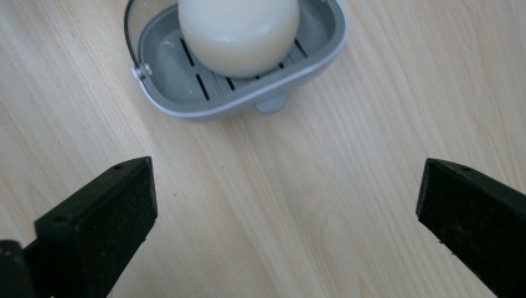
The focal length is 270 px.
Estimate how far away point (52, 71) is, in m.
0.19
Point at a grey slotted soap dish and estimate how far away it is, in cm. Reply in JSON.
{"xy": [186, 103], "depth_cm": 16.4}
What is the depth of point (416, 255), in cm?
24.5
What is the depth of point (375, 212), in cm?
23.6
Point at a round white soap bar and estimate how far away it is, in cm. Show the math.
Pixel: (240, 29)
Opposite edges: (185, 39), (294, 39)
Span in the image = 294 - 185 = 109 px
Real span ≈ 6.4 cm
Depth = focal length · real span / span in the image = 270 · 6.4 / 109 = 15.9 cm
